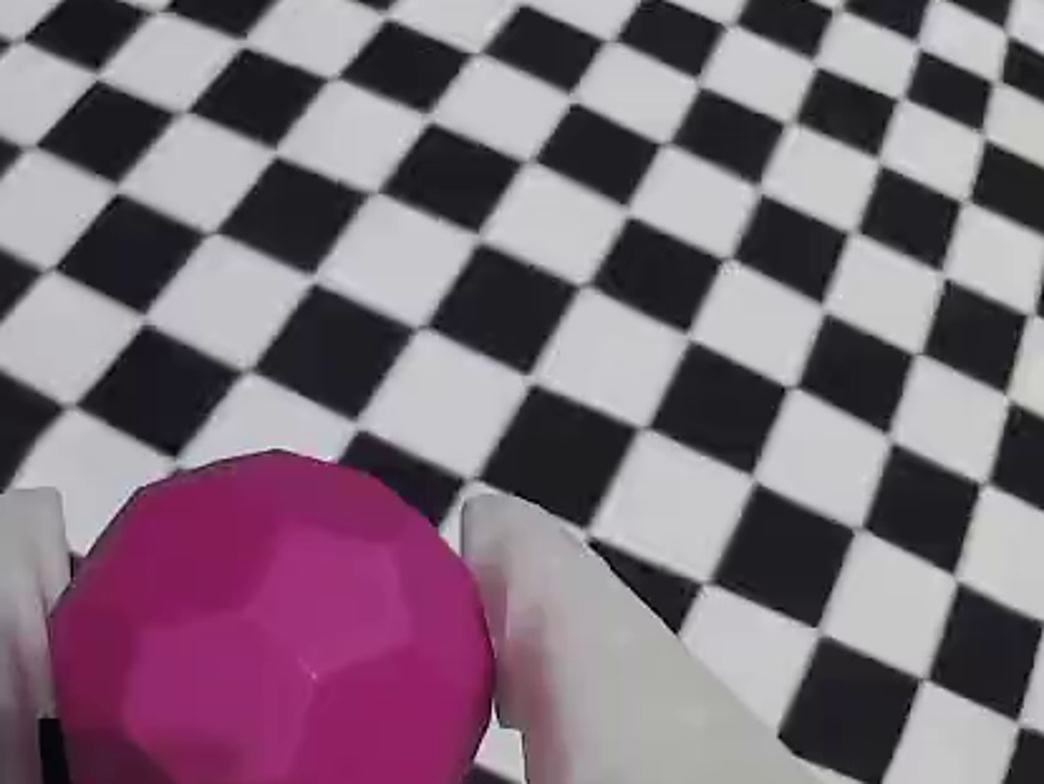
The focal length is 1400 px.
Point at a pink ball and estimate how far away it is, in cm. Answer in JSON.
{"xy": [273, 666], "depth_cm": 9.5}
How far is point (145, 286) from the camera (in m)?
0.230
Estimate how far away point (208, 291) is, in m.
0.229
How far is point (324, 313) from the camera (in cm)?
22.6
